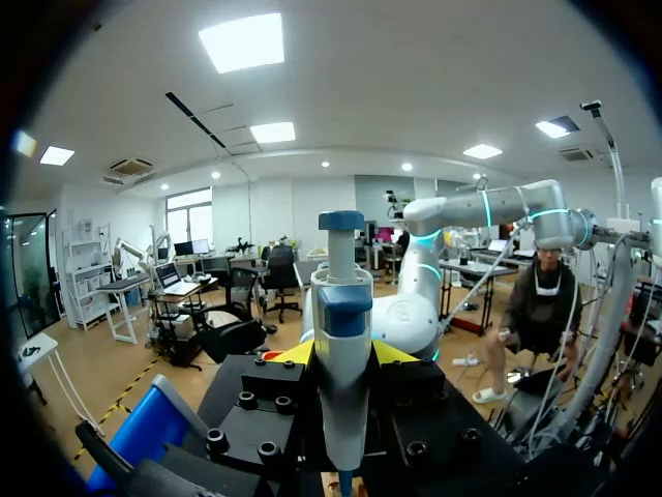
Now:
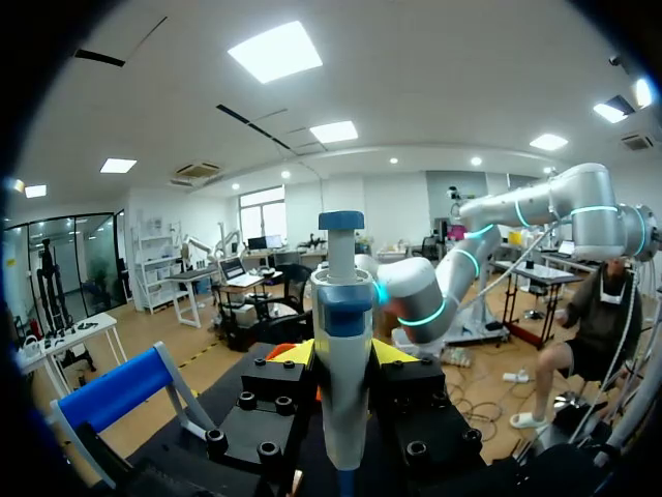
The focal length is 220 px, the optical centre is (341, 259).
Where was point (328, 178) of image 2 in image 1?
[257, 180]
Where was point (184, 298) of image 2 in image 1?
[115, 311]
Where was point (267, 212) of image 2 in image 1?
[193, 216]
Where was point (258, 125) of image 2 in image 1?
[200, 120]
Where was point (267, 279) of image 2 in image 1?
[203, 285]
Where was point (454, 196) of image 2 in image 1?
[391, 199]
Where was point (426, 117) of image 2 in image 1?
[367, 123]
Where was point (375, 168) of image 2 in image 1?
[306, 171]
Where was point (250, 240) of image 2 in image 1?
[177, 246]
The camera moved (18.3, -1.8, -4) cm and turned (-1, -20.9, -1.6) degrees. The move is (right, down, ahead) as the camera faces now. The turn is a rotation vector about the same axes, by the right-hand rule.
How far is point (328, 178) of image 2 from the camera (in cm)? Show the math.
In image 1: (257, 180)
Lens distortion: too large to triangulate
Depth ≈ 526.2 cm
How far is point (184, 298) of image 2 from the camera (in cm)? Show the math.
In image 1: (115, 311)
Lens distortion: too large to triangulate
Depth ≈ 395.0 cm
